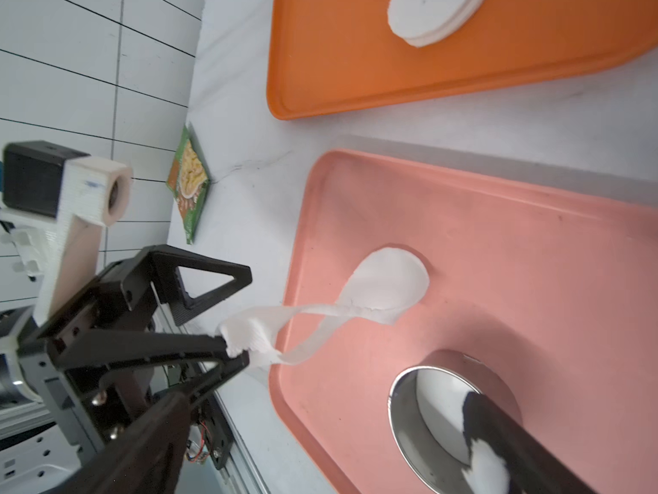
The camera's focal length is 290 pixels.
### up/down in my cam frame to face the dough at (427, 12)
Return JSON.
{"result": "up"}

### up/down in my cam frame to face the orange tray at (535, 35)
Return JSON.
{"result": "up"}

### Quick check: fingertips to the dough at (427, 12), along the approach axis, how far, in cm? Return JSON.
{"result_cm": 17.8}

